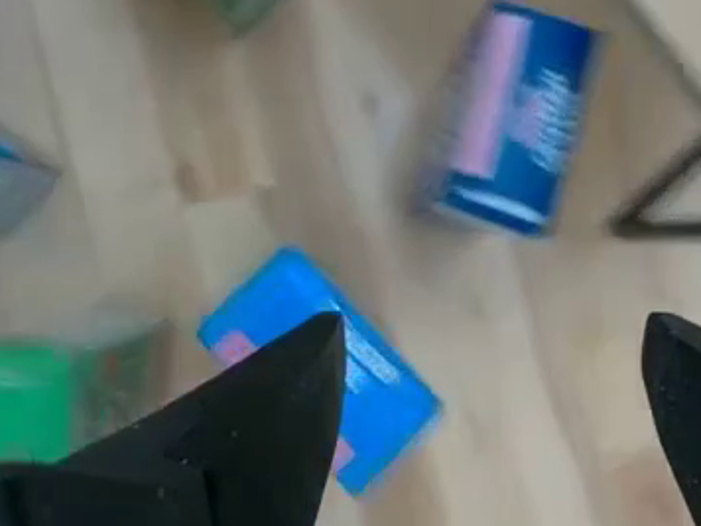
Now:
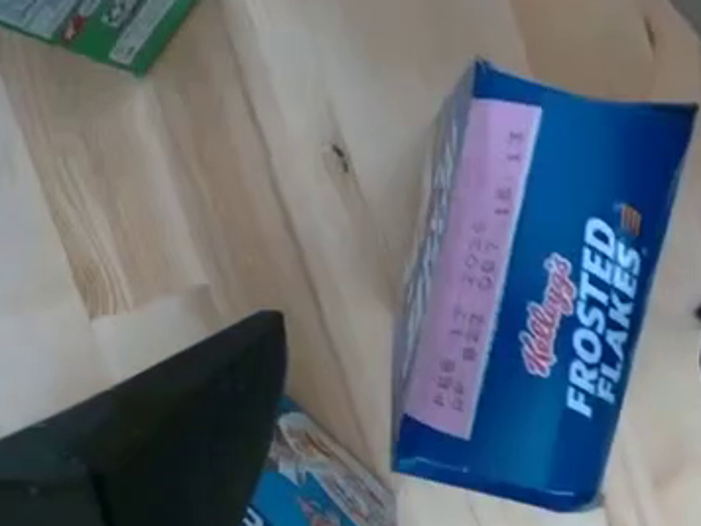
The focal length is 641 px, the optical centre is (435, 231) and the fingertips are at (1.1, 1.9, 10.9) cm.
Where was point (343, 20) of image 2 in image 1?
[376, 16]
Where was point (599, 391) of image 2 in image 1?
[549, 157]
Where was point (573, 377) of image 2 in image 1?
[538, 147]
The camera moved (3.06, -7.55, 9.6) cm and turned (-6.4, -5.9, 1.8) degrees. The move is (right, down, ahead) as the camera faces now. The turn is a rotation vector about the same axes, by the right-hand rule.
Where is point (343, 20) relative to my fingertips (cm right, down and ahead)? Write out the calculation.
Match in image 1: (376, 16)
Lens distortion: small
Without the rotation = (376, 16) rotated by (6.4, 5.9, -1.8) degrees = (433, -65)
Disparity in x = 433 - 343 = 90 px
Pixels from centre = 433 - 435 = -2 px
Depth = (focal length * move right - pixels from centre * move ahead) / disparity = (641 * 3.06 - (-2) * 9.6) / 90 = (1961.46 - (-19.2)) / 90 = 1980.66 / 90 = 22.0 cm
Right of the camera = (x - centre x) * depth / focal length = (343 - 435) * 22.0 / 641 = -3.2 cm
Down from the camera = (y - centre y) * depth / focal length = (20 - 231) * 22.0 / 641 = -7.2 cm
Offset = (right, down, depth) - fingertips = (-3.2, -7.2, 22.0) - (1.1, 1.9, 10.9) = (-4.3, -9.1, 11.1) cm
Between the fingers? no
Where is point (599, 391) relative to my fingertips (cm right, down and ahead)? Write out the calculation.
Match in image 1: (549, 157)
Lens distortion: small
Without the rotation = (549, 157) rotated by (6.4, 5.9, -1.8) degrees = (618, 76)
Disparity in y = 76 - 391 = -315 px
Pixels from centre = 76 - 231 = -155 px
Depth = (focal length * move down - pixels from centre * move ahead) / disparity = (641 * (-7.55) - (-155) * 9.6) / (-315) = (-4839.55 - (-1488)) / (-315) = -3351.55 / (-315) = 10.6 cm
Right of the camera = (x - centre x) * depth / focal length = (599 - 435) * 10.6 / 641 = 2.7 cm
Down from the camera = (y - centre y) * depth / focal length = (391 - 231) * 10.6 / 641 = 2.6 cm
Offset = (right, down, depth) - fingertips = (2.7, 2.6, 10.6) - (1.1, 1.9, 10.9) = (1.6, 0.7, -0.3) cm
Between the fingers? yes
